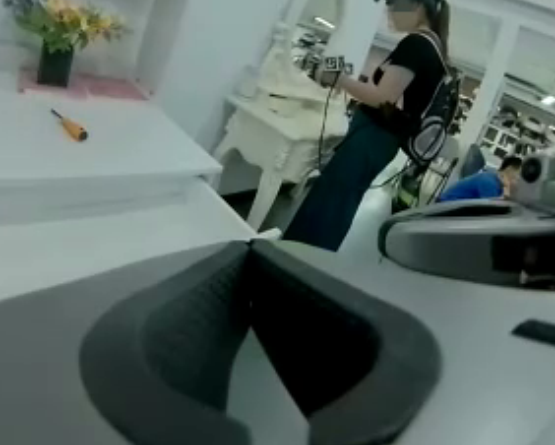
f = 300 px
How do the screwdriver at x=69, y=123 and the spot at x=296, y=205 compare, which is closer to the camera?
screwdriver at x=69, y=123
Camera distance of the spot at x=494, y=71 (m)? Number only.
3.014
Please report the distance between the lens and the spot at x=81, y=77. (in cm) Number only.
77.6
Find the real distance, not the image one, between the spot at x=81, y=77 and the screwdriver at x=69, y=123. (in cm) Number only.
36.9
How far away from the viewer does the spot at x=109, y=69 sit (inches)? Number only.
34.2
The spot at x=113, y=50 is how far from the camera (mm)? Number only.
831
